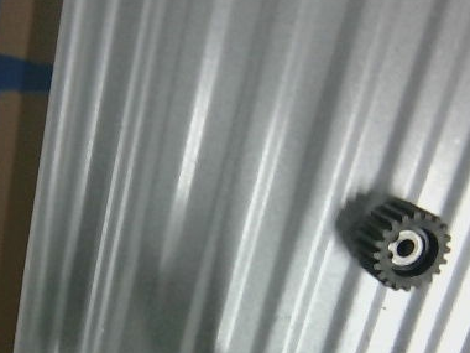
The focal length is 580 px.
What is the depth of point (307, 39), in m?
0.139
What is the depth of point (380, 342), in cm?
16.4
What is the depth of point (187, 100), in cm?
14.1
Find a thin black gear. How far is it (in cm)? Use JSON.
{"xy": [396, 223], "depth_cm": 14.1}
